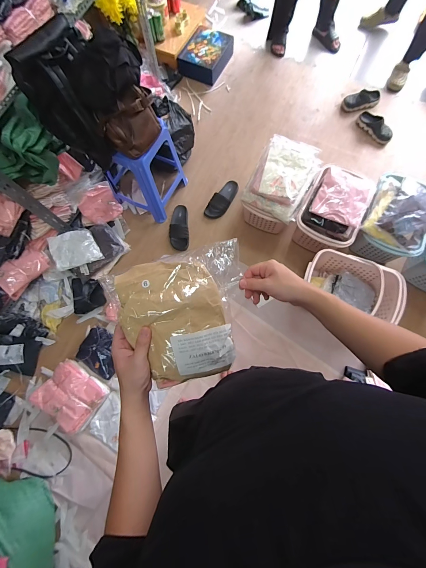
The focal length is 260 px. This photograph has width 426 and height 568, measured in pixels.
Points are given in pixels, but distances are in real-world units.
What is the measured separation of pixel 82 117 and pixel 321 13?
1845 millimetres

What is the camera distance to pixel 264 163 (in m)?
1.28

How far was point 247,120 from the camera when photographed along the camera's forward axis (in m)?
1.75

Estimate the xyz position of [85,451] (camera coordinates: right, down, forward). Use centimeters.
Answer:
(-61.3, 80.7, 126.5)

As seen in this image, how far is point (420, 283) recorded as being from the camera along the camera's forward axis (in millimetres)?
1382

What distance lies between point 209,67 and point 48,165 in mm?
1325

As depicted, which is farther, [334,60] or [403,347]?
[334,60]

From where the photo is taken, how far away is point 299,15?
5.804ft

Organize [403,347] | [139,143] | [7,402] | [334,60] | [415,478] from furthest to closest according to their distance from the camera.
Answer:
[334,60]
[7,402]
[139,143]
[403,347]
[415,478]

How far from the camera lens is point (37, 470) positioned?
4.068ft

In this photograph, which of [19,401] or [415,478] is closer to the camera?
[415,478]

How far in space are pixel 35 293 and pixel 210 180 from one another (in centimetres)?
121.8

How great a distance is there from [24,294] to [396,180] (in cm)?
202.0

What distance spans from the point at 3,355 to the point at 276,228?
1.60 metres

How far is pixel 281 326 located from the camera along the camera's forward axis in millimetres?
1405

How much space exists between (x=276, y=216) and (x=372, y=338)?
102.0 centimetres

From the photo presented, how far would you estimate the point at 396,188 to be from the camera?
1285mm

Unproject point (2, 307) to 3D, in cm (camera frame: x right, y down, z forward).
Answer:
(-109.7, 12.5, 137.1)

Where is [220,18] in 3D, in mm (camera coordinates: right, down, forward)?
(54, -2008, 1987)

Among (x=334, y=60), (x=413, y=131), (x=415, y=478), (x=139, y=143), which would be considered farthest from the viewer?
(x=334, y=60)

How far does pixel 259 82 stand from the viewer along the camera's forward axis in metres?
1.84

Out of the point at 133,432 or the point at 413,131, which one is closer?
the point at 133,432

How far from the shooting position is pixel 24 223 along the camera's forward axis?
4.221 ft
